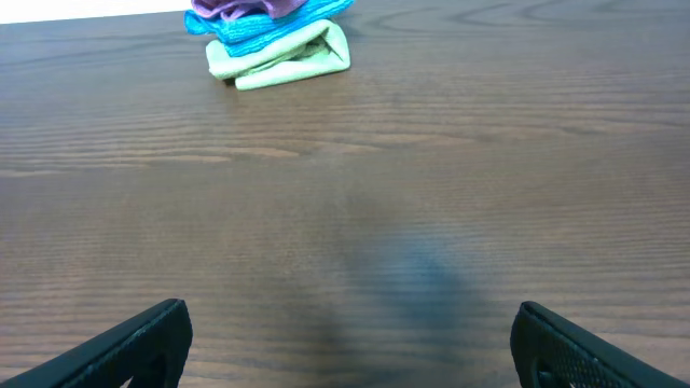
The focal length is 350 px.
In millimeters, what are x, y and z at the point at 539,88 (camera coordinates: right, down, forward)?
(198, -109, 359)

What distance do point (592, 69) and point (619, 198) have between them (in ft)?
0.620

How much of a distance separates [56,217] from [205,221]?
0.418ft

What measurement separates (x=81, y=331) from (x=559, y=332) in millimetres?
266

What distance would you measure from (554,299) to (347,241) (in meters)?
0.138

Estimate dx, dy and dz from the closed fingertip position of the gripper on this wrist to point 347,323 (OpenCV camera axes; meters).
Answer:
(0.001, 0.046, 0.120)

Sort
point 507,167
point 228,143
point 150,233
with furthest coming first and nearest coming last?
point 228,143, point 507,167, point 150,233

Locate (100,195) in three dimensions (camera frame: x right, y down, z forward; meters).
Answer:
(-0.211, 0.001, 0.296)

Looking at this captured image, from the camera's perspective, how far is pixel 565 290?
22.1 cm

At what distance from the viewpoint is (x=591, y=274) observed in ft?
0.743

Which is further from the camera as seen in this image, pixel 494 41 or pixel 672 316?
pixel 494 41

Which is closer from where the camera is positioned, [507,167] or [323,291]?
[323,291]

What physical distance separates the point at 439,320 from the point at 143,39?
52.4cm

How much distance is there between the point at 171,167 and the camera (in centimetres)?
31.3

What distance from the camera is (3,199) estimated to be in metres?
0.298

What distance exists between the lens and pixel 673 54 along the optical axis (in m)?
0.387

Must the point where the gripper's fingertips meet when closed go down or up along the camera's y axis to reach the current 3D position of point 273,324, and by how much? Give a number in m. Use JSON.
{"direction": "down", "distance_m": 0.047}

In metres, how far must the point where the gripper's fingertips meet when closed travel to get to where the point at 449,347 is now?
0.135

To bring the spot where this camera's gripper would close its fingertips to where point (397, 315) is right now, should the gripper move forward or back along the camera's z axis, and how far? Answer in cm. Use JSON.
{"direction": "forward", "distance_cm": 12.2}

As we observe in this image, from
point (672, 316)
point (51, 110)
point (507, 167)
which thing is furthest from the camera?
point (51, 110)

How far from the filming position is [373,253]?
24.5 cm

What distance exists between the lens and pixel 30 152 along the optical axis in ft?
1.110

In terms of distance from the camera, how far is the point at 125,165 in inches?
12.53

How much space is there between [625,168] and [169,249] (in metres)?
0.365

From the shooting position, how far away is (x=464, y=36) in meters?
0.438

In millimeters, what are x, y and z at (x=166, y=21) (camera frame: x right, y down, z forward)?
(-271, -260, 519)

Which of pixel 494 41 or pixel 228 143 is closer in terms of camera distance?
pixel 228 143
